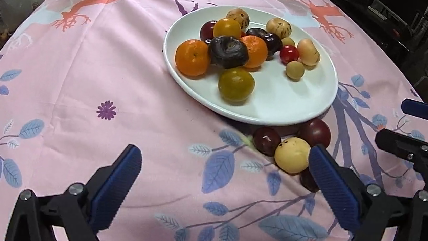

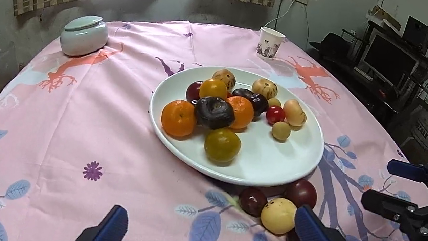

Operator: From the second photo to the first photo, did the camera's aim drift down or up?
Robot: down
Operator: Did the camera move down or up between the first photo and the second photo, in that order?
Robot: up
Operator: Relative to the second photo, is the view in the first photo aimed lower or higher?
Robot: lower
